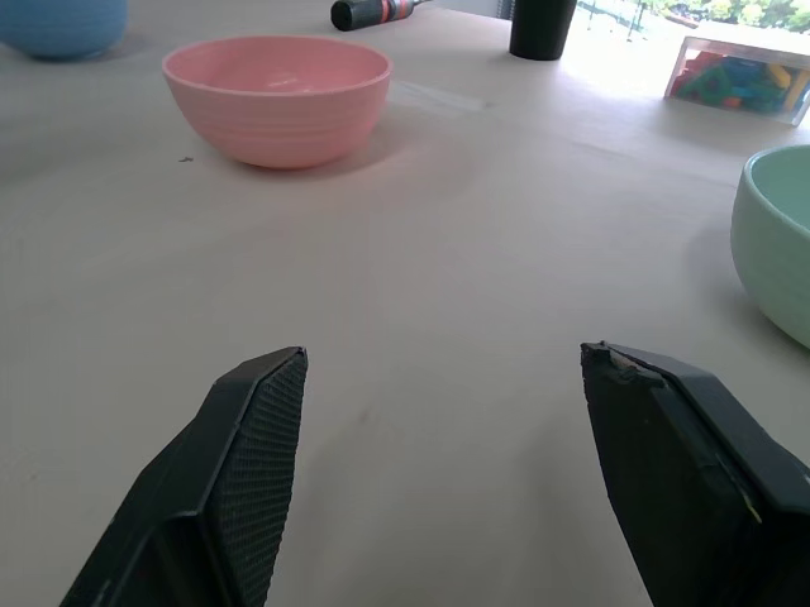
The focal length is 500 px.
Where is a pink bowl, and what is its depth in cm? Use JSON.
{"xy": [305, 123], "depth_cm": 24.5}
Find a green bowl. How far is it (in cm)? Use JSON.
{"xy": [777, 264], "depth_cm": 17.3}
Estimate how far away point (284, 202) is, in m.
0.245
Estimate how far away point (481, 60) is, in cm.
50.6
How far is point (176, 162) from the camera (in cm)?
27.3
